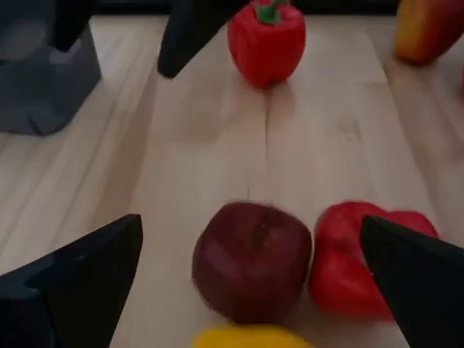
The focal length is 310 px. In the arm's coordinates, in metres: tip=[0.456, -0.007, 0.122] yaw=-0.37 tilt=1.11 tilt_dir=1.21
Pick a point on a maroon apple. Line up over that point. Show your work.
Maroon apple: at (252, 250)
Where the gripper would land: (253, 291)
Error right in the picture ≈ 0.000 m
Error up in the picture ≈ 0.018 m
Picture right, in the arm's axes = (cos(yaw), sin(yaw)) = (cos(-0.37), sin(-0.37)) = (0.932, -0.362)
Picture up, in the arm's axes = (-sin(yaw), cos(yaw)) = (0.362, 0.932)
Move = error right * picture right + error up * picture up = 0.000 * (0.932, -0.362) + 0.018 * (0.362, 0.932) = (0.007, 0.017) m
Goal = tip + move = (0.456, -0.007) + (0.007, 0.017) = (0.463, 0.010) m
Distance to move = sqrt(0.007^2 + 0.017^2) = 0.018 m
Lined up already (within 0.02 m)? 0.018 < 0.02, so yes
